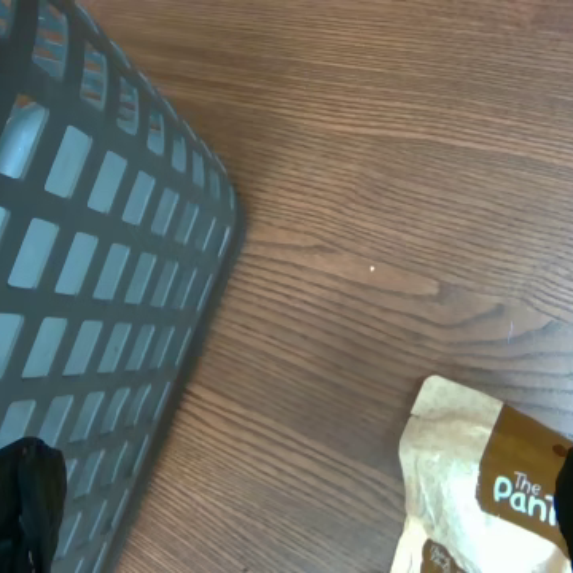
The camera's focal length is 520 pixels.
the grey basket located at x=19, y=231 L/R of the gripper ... Left.
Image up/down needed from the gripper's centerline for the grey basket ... Up.
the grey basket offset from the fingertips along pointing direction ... 9.7 cm.
